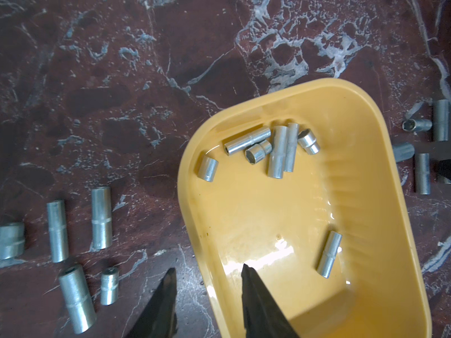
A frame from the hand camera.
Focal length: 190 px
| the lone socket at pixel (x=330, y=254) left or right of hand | right |
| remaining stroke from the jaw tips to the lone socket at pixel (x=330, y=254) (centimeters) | 8 |
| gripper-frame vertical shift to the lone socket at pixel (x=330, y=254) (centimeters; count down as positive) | 8 |
